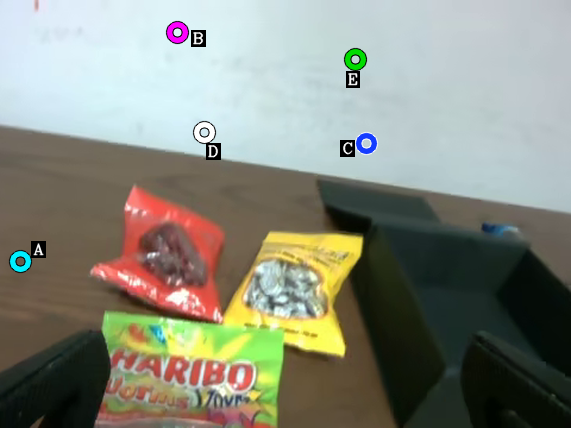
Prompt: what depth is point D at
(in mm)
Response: 624 millimetres

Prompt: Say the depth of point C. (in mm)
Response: 676 millimetres

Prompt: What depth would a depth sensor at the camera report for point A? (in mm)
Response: 352 millimetres

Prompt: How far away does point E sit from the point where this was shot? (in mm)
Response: 598 millimetres

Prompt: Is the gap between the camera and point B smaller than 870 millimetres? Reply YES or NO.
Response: YES

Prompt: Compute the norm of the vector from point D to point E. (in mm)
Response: 264 millimetres

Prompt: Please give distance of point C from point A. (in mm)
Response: 532 millimetres

